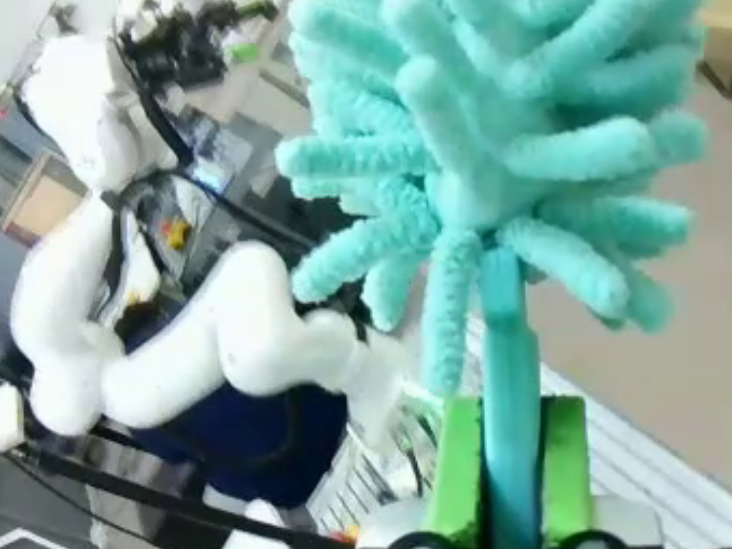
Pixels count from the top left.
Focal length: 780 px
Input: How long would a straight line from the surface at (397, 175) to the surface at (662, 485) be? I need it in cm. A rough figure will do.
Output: Estimated: 87 centimeters.
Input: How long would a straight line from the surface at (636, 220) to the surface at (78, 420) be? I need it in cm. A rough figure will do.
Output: Estimated: 115 centimeters.
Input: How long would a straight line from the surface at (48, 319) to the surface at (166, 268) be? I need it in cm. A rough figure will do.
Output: Estimated: 153 centimeters.
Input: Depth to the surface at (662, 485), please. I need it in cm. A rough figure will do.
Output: 87 centimeters.
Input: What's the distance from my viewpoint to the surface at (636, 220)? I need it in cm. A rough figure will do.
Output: About 11 centimeters from the camera.
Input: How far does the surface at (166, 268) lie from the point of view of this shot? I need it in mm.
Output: Around 2605 millimeters.
